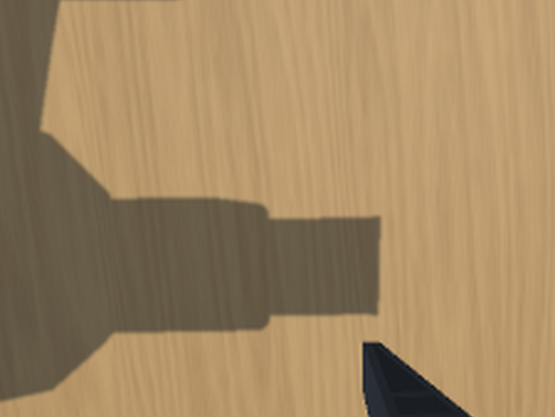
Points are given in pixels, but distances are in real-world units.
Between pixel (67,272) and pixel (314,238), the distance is 6.7 cm.
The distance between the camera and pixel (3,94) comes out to 19.9 cm.
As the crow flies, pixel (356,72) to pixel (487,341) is 8.3 cm.
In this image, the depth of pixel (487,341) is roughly 22.3 cm.
